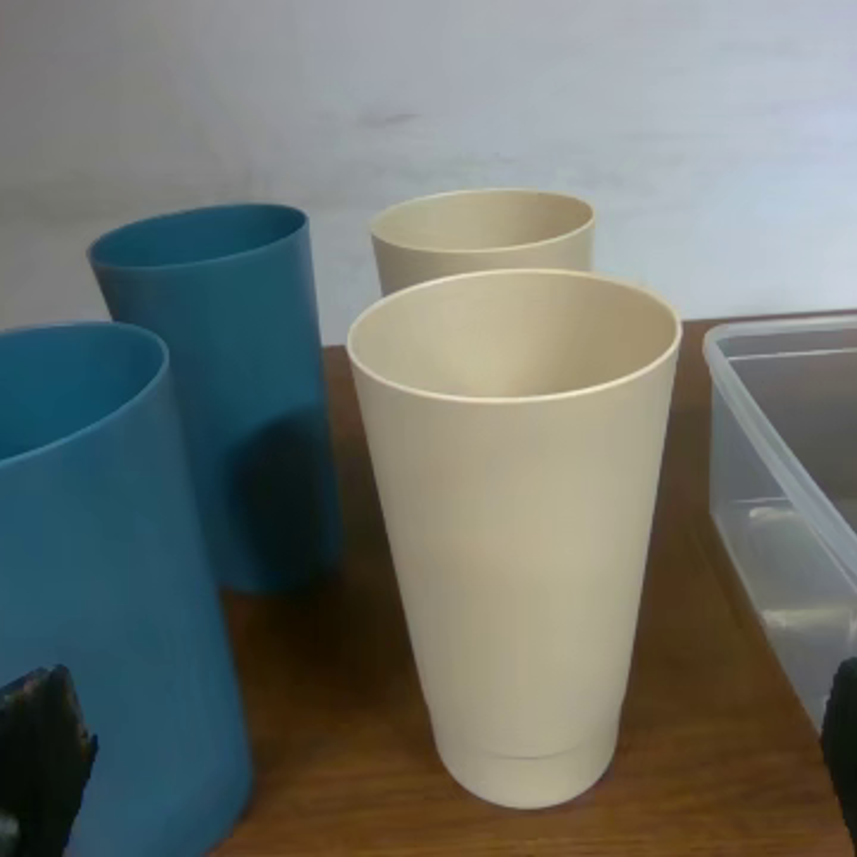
1. Can you see if the blue cup at [205, 272] is left of the fingertips? Return a boolean.
True
2. please estimate depth for the blue cup at [205, 272]
Report lengths in millimeters. Leave out the unit.
284
